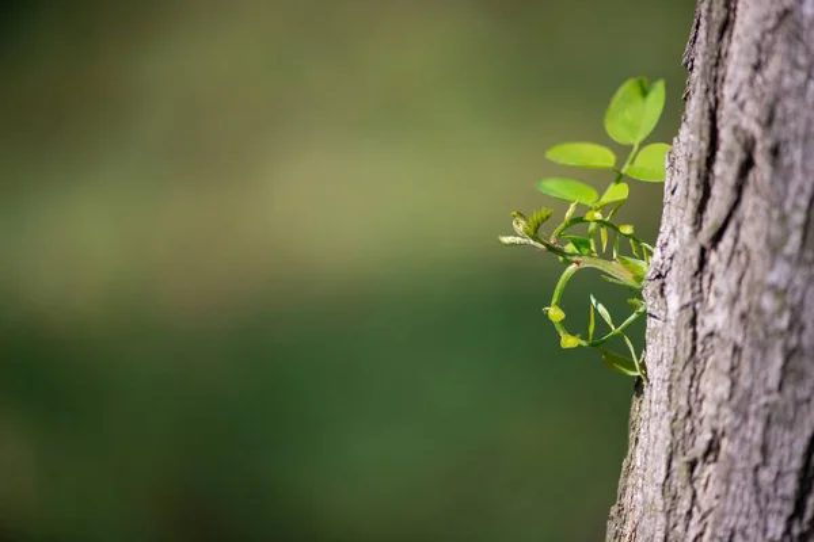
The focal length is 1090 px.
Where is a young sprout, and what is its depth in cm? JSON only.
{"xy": [600, 221], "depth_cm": 35.6}
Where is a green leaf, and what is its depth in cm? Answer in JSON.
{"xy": [582, 155], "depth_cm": 36.0}
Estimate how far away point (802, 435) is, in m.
0.311
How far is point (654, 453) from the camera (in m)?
0.343
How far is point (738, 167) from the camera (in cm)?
31.2
